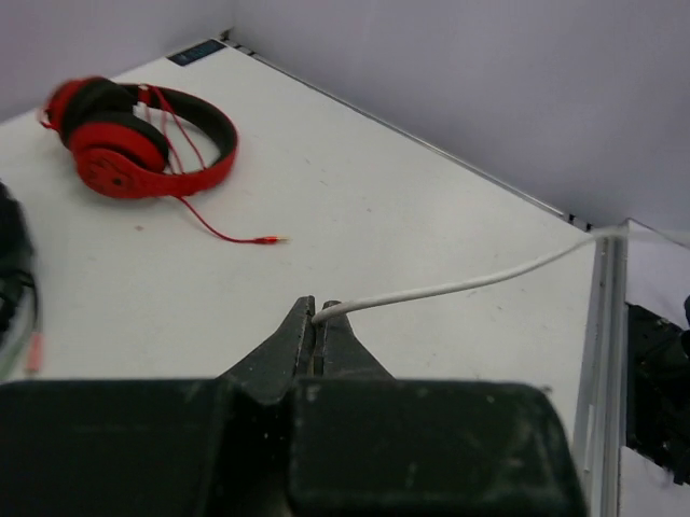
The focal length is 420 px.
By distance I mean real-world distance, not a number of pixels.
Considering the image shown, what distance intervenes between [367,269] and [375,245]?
0.04m

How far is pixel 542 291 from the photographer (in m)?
0.53

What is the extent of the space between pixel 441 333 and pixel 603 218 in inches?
16.32

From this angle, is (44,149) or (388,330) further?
(44,149)

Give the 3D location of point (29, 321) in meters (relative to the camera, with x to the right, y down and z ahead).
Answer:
(-0.256, 0.049, 0.349)

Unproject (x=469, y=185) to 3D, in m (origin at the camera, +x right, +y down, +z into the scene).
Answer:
(0.197, -0.114, 0.626)

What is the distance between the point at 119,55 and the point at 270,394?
2.156 ft

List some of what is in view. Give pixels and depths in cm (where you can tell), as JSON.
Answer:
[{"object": "red headphones", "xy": [140, 139], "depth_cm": 40.4}, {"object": "cable", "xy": [453, 285]}]

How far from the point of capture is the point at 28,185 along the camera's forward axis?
1.421 ft

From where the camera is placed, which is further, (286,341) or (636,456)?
(636,456)

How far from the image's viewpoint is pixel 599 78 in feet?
1.84

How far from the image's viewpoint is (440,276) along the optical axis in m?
0.50

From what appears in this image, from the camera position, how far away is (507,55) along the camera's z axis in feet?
1.94

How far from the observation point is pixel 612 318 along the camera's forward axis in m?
0.53

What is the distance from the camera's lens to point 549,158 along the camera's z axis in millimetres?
650

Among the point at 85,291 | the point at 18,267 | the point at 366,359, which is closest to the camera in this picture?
the point at 366,359

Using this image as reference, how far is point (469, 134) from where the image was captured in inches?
26.88

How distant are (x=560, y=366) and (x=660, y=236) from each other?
369 millimetres
